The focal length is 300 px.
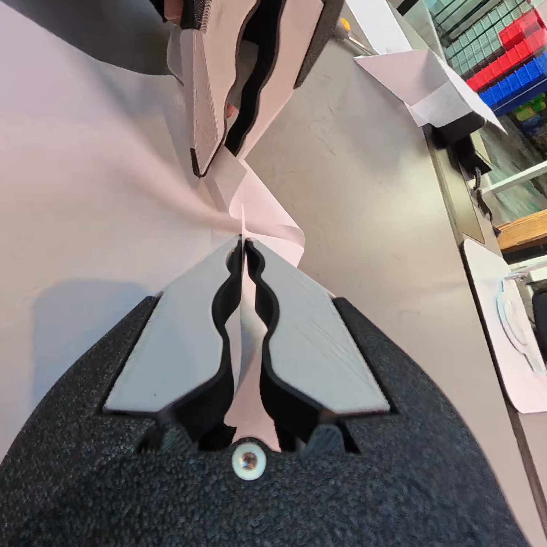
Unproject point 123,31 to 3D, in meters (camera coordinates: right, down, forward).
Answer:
(-0.098, -0.156, 0.181)

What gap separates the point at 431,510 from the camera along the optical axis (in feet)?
0.160

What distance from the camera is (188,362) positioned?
0.073 m

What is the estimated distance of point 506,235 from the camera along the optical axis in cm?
228.5

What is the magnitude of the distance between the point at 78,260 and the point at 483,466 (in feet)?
0.496

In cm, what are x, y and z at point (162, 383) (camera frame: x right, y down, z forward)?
(-2.7, 2.6, 6.7)

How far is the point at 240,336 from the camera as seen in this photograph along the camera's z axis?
16.9 centimetres

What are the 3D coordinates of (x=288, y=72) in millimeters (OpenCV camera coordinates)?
(6, -108, 160)

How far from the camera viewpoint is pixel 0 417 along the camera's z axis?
3.79 inches

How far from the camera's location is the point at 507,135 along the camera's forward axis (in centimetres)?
492.7

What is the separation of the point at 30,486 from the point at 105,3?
0.256m

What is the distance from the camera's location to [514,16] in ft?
13.072

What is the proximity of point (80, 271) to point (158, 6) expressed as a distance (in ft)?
0.449

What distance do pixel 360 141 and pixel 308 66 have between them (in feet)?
0.653

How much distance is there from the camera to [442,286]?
14.06 inches

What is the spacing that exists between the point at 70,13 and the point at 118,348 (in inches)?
8.13

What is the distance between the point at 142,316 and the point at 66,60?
16.3cm

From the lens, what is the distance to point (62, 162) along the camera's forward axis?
5.30 inches
